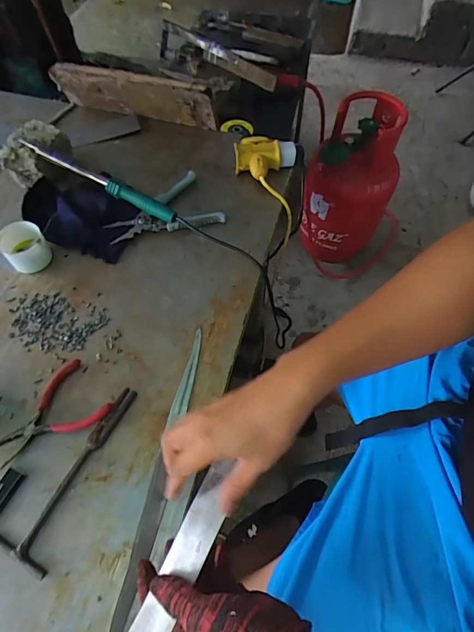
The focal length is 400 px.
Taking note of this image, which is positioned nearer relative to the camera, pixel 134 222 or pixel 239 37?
pixel 134 222

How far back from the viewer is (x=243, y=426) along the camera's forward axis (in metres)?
0.342

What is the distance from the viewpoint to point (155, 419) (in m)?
0.534

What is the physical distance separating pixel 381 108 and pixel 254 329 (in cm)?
80.6

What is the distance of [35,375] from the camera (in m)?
0.566

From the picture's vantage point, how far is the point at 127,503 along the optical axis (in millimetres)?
485

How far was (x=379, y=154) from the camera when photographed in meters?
1.243

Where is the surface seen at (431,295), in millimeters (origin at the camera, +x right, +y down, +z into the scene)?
(173, -18, 357)

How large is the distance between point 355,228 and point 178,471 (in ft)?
3.994

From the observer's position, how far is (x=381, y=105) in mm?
1239

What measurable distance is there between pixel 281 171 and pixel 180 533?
0.626m

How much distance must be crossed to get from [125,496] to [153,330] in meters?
0.227

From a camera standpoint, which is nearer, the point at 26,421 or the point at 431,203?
the point at 26,421

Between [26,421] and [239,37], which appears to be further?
[239,37]

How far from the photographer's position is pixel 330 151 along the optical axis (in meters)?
1.224

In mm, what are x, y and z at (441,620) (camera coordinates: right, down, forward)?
(188, 281, 370)

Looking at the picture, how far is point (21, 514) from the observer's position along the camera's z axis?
0.473 meters

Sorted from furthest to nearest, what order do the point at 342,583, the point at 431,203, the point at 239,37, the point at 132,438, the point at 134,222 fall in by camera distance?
1. the point at 431,203
2. the point at 239,37
3. the point at 134,222
4. the point at 132,438
5. the point at 342,583

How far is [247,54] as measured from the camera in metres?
1.185

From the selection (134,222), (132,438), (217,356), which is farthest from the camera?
(134,222)

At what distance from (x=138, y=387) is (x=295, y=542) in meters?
0.279

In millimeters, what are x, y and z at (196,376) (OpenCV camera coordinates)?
(-57, 84, 562)

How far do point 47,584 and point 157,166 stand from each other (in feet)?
2.187
